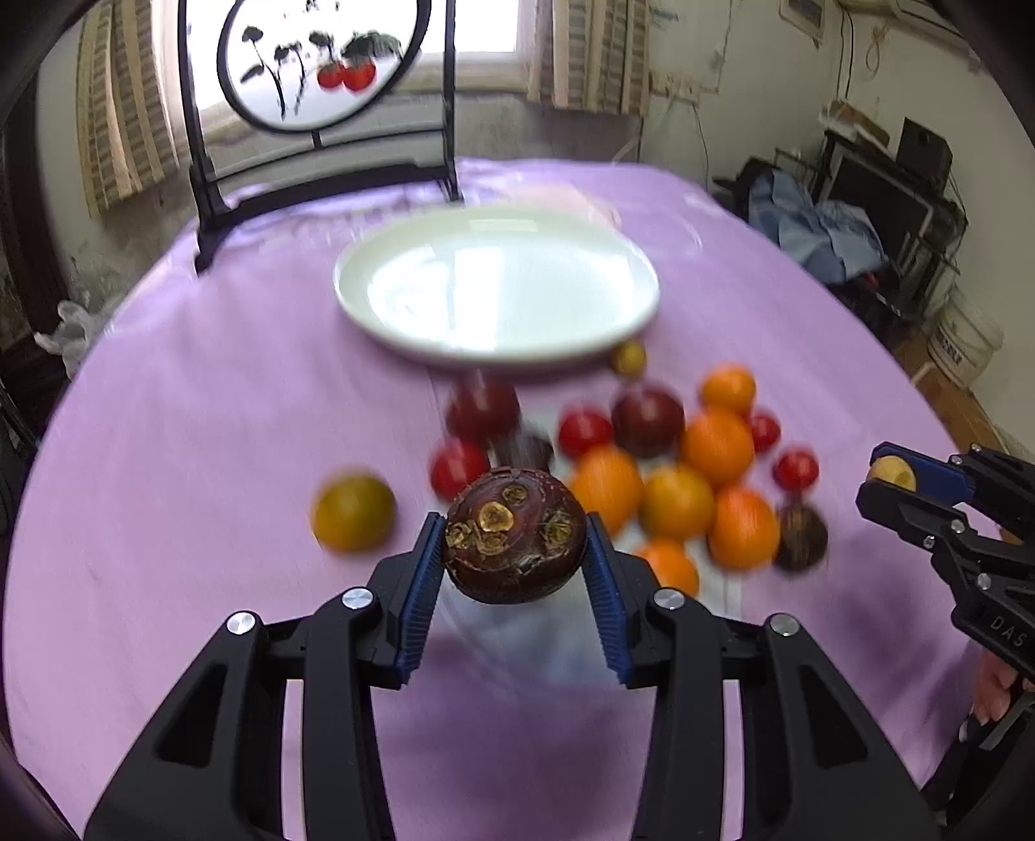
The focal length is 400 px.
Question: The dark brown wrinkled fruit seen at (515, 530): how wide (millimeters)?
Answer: About 40 mm.

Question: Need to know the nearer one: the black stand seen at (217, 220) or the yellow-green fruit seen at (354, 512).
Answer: The yellow-green fruit.

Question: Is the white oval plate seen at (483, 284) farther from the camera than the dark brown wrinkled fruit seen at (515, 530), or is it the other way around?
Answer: The white oval plate.

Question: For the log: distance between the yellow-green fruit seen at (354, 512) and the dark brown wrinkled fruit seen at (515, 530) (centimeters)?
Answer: About 8.5 cm.

